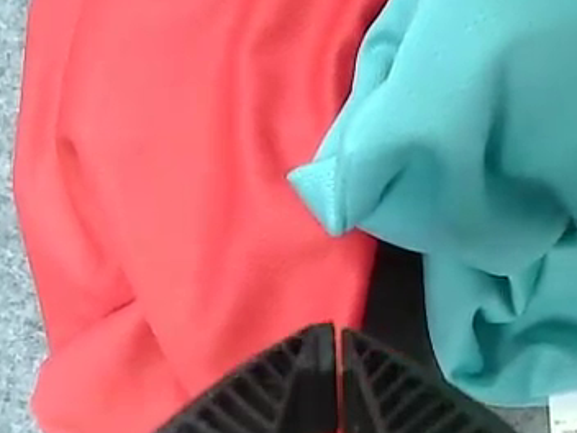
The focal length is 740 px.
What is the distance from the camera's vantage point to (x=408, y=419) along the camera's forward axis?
10.4cm

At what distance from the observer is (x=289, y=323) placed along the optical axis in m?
0.199

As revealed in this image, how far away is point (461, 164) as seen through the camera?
0.450 feet

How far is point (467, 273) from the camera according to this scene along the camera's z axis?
0.695 ft

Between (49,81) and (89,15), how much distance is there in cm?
3.6

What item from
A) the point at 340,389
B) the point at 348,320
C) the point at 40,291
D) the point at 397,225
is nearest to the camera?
the point at 340,389

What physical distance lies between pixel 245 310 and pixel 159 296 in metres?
0.028

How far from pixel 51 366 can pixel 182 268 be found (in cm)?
8.9

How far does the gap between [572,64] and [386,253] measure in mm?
128

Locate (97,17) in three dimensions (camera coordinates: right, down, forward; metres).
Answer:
(-0.058, -0.061, 0.235)

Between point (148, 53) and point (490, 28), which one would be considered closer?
point (490, 28)

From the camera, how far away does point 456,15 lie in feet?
0.425

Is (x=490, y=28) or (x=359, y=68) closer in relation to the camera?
(x=490, y=28)

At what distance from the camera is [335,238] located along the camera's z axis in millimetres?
186

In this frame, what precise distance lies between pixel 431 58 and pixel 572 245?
0.103 m

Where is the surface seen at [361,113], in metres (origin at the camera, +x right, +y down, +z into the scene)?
(0.014, -0.020, 0.145)

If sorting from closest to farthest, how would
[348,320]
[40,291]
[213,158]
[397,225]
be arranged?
[397,225], [348,320], [213,158], [40,291]

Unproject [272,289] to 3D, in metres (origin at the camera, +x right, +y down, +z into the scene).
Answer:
(-0.004, 0.020, 0.199)

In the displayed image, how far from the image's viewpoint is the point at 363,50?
0.194 m

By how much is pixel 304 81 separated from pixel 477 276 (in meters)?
0.075

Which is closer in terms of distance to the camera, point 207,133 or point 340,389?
point 340,389

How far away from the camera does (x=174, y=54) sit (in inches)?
8.71

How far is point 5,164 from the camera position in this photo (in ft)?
0.984
